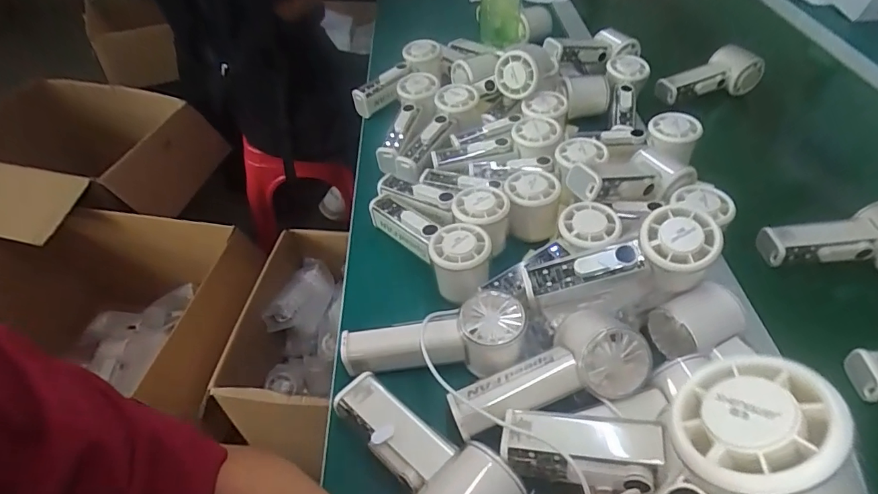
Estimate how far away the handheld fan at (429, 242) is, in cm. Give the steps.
Opposite edges: (381, 194), (475, 292)
True size ≈ 13.7 cm
Size in pixels = √((475 − 381)² + (292 − 194)²) = 136 px
Focal length ≈ 480 px
Depth = focal length × true size ÷ size in pixels = 480 × 13.7 ÷ 136 = 48.4 cm
